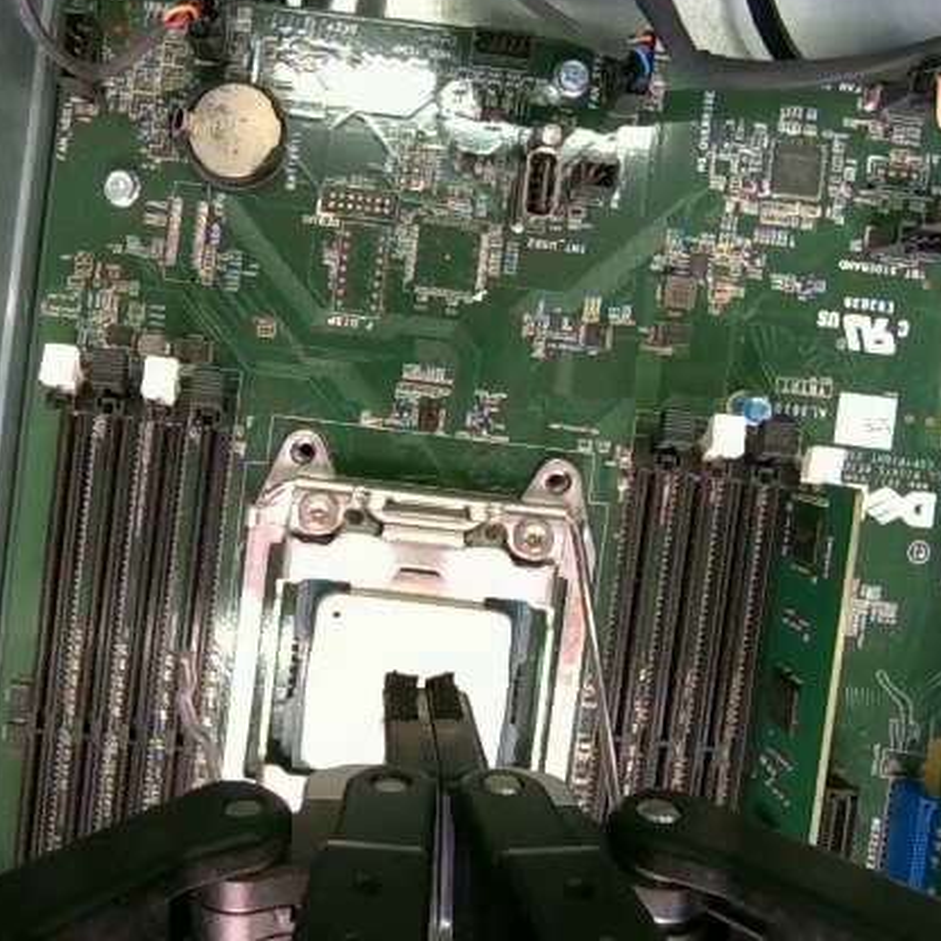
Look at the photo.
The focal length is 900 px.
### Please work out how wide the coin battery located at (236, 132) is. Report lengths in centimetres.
2.1 centimetres.

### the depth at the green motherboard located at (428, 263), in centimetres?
20.0 centimetres.

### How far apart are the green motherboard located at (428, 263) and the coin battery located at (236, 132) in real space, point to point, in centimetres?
5.0 centimetres.

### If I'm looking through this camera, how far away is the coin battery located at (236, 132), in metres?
0.192 metres.

